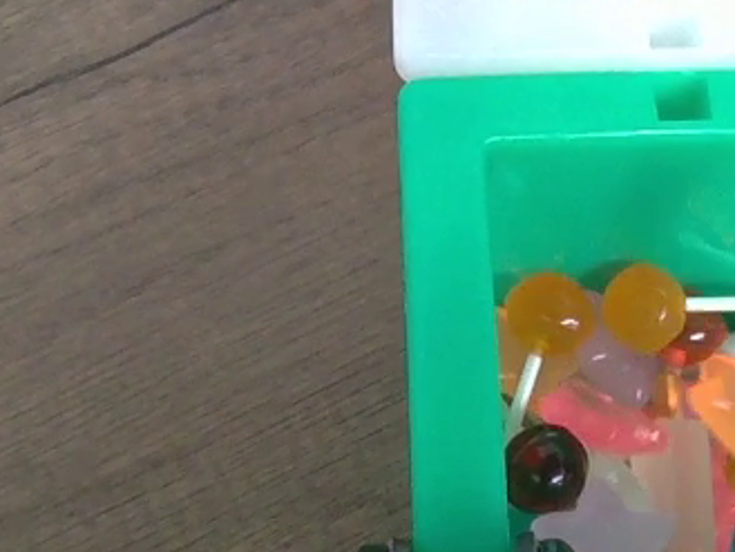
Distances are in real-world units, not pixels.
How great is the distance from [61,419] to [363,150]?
82mm

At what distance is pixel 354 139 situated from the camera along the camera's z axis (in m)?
0.194

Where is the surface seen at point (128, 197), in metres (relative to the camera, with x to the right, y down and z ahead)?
(-0.051, -0.017, 0.194)

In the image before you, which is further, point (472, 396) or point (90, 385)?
point (90, 385)

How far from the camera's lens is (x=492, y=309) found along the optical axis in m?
0.098

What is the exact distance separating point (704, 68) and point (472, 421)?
5.4 centimetres

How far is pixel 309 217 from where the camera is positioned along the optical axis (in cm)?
18.9

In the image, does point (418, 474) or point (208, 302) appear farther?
point (208, 302)

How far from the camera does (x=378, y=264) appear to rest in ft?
0.606

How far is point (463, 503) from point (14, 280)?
0.131 metres

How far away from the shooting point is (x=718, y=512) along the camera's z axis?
0.152 meters

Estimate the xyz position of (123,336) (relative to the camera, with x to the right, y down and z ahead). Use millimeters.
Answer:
(-49, 12, 184)

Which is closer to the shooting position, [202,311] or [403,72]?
[403,72]

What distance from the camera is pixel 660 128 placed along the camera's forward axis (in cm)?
10.4

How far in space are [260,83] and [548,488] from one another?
0.365 feet

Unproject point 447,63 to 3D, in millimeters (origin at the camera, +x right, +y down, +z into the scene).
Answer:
(10, -26, 108)

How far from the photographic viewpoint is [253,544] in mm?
169

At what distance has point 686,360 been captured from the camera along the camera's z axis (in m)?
0.155

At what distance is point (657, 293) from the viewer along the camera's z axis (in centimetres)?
14.3

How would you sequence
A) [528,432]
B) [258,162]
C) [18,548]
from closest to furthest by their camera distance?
1. [528,432]
2. [18,548]
3. [258,162]

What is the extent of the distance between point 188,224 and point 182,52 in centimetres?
4.2

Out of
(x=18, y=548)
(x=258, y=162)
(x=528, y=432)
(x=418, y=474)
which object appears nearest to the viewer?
(x=418, y=474)
